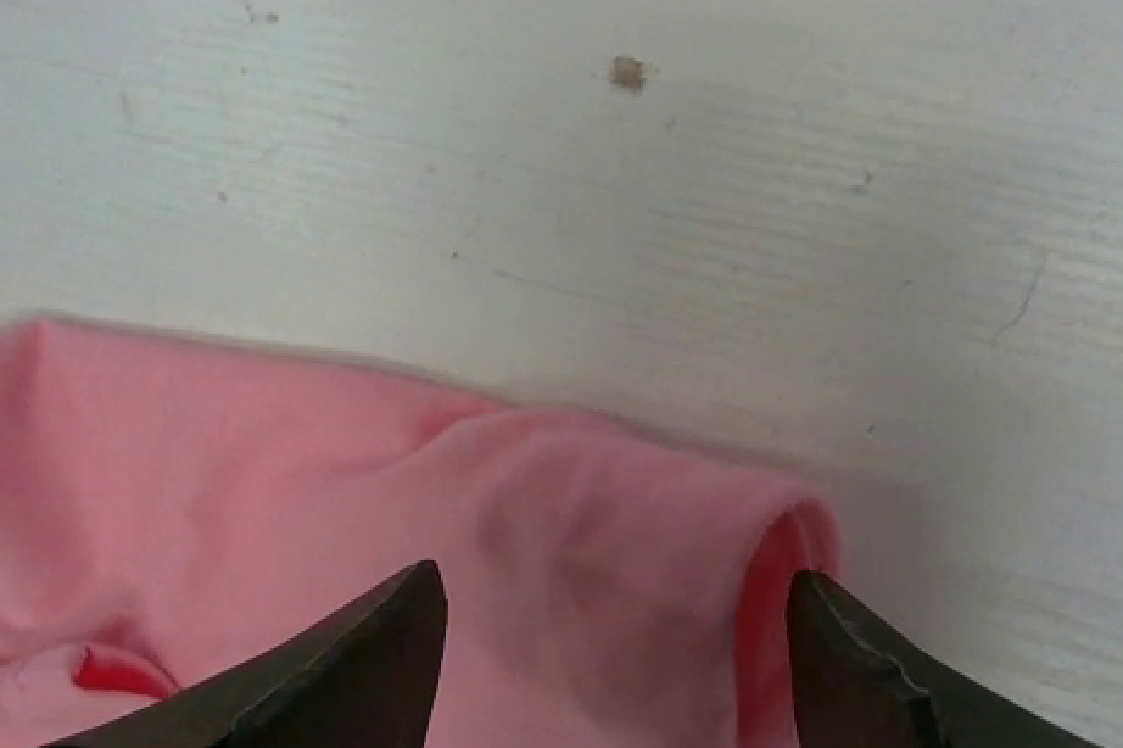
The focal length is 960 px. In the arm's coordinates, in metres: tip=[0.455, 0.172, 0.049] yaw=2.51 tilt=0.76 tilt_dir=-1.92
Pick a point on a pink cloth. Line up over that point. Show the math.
Pink cloth: at (113, 515)
Where the gripper would land: (647, 563)
Error right in the image ≈ -0.122 m
Error up in the image ≈ 0.000 m
Image right, in the arm's axes = (cos(yaw), sin(yaw)) = (cos(2.51), sin(2.51)) = (-0.807, 0.590)
Image up, in the arm's axes = (-sin(yaw), cos(yaw)) = (-0.590, -0.807)
Move = error right × image right + error up × image up = -0.122 × (-0.807, 0.590) + 0.000 × (-0.590, -0.807) = (0.098, -0.072) m
New position = tip + move = (0.455, 0.172) + (0.098, -0.072) = (0.553, 0.100) m
Distance to move = √(0.098² + (-0.072)²) = 0.122 m
Lined up already (within 0.02 m)? 0.122 ≥ 0.02, so no
